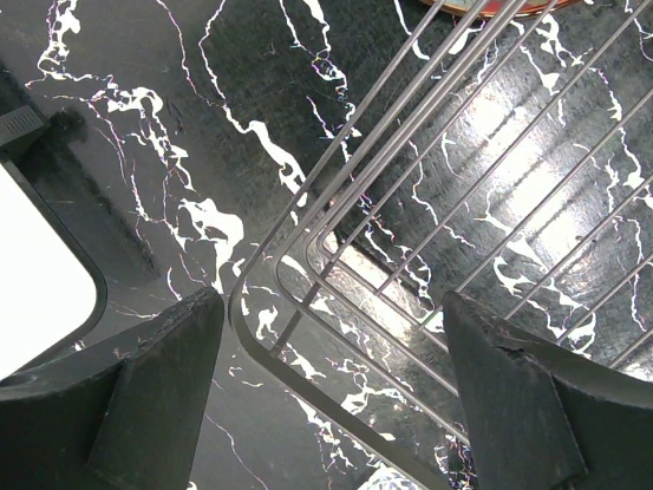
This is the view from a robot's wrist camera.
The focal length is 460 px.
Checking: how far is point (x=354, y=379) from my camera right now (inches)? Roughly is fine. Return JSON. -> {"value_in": 11}
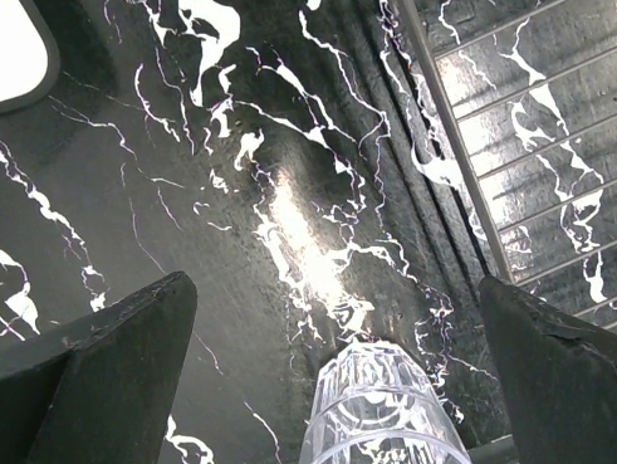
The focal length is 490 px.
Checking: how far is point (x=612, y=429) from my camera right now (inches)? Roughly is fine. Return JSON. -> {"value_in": 3}
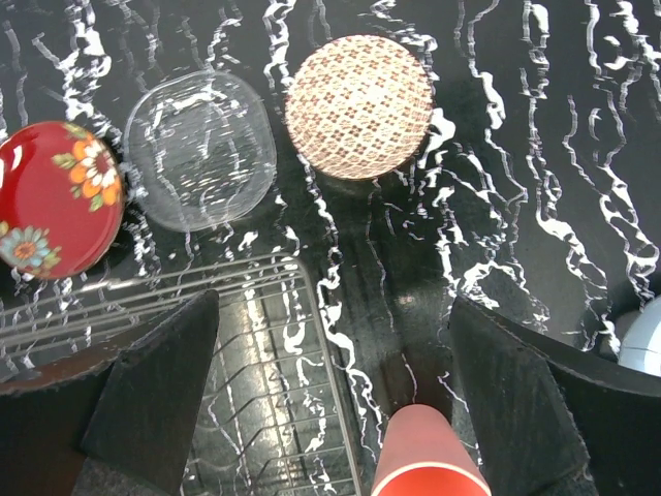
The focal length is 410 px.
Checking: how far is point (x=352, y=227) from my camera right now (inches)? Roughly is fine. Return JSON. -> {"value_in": 15}
